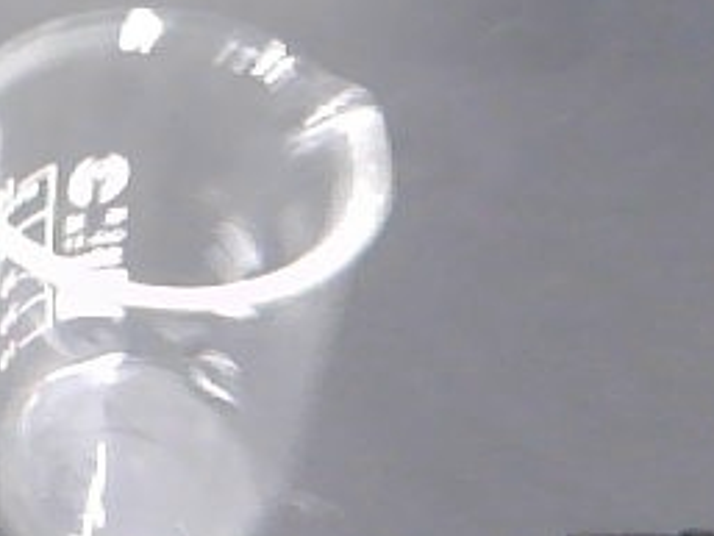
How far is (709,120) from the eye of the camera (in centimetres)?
27.3

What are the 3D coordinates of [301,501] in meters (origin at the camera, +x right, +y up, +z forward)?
(-0.008, -0.032, 0.191)

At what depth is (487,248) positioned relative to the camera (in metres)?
0.236

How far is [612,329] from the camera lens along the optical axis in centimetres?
22.8

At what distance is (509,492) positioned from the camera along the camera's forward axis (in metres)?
0.200

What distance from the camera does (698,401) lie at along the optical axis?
22.0cm

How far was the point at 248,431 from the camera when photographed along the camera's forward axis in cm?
19.7

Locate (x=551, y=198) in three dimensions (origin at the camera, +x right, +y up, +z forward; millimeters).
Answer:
(33, 12, 248)

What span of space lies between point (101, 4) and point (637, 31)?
109 millimetres

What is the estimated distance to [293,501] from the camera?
19.1 centimetres

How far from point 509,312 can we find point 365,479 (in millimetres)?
44

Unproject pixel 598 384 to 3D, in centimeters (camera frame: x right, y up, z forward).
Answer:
(3.6, -1.8, 21.8)

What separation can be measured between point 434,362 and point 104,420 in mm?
52

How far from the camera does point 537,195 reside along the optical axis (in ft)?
0.814

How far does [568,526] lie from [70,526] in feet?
0.226

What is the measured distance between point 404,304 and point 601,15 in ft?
0.328

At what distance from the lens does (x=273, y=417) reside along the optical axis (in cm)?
19.8
